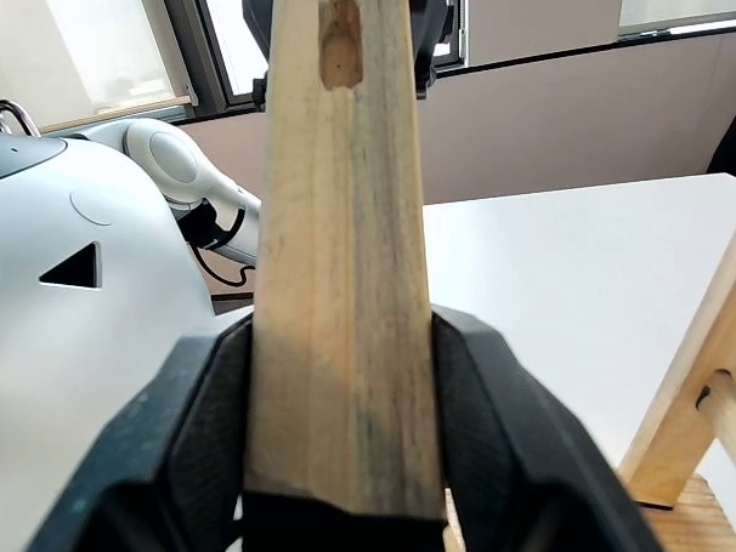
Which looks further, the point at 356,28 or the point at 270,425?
the point at 356,28

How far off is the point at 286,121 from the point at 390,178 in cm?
3.5

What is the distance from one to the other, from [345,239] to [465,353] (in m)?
0.040

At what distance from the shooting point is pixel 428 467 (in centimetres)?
7.4

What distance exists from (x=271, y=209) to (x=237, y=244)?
1.180 ft

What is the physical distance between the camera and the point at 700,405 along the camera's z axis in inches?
9.00

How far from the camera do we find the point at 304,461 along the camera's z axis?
75 millimetres

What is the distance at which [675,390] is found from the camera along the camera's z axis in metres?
0.235

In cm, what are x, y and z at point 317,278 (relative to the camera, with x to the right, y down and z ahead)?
(-1.2, 0.1, 8.8)

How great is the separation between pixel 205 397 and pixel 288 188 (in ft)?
0.187

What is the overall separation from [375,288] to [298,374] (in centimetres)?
2.6

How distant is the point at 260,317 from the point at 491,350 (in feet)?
0.169

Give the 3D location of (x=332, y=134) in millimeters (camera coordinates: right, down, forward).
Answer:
(-10, -38, 100)

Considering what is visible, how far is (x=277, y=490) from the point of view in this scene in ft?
0.240

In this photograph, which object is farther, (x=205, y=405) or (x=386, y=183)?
(x=386, y=183)

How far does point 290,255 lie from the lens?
0.299 feet

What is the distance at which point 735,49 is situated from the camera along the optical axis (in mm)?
1053

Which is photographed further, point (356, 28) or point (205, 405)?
point (356, 28)

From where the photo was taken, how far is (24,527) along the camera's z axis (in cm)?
14.3

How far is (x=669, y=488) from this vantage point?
0.852 ft

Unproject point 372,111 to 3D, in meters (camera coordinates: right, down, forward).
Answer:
(0.001, -0.044, 0.101)
